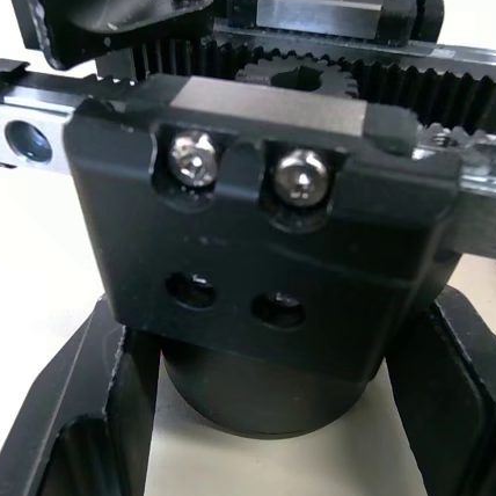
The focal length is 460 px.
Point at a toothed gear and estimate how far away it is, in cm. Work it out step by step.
Position in the image: (294, 73)
Endpoints: (245, 65), (356, 83)
Size in the image = sqrt((356 - 245)**2 + (83 - 65)**2) = 112 px
True size ~ 1.6 cm
Depth = focal length * true size / size in the image = 460 * 1.6 / 112 = 6.6 cm
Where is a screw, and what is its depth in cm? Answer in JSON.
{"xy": [194, 165], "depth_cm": 5.3}
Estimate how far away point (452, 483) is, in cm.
6.5
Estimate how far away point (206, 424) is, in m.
0.091
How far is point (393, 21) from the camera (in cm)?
7.0
